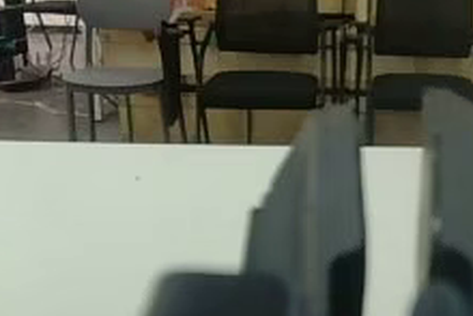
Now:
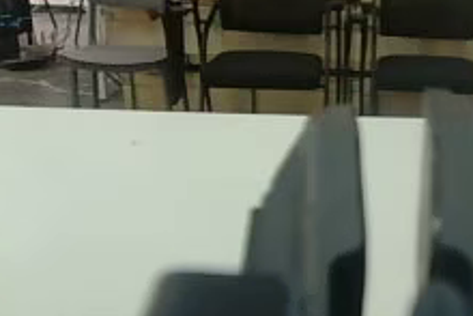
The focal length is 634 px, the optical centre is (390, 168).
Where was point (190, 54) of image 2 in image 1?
[186, 75]
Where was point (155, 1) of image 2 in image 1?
[152, 22]
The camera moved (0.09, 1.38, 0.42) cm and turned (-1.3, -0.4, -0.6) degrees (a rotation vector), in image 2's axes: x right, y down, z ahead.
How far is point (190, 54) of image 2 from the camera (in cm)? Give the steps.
Same point in image 1: (186, 75)
Lens distortion: small
With the camera's turn undone = (186, 75) rotated by (1.3, 0.4, 0.6) degrees = (191, 58)
Parallax in y = 58 − 54 = 4 px, too small to triangulate
Depth by eye ≈ 229.9 cm
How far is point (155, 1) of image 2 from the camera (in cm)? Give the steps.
Same point in image 1: (152, 22)
Lens distortion: small
With the camera's turn undone = (152, 22) rotated by (1.3, 0.4, 0.6) degrees = (157, 5)
Parallax in y = 5 − 1 = 4 px, too small to triangulate
Depth by eye ≈ 214.8 cm
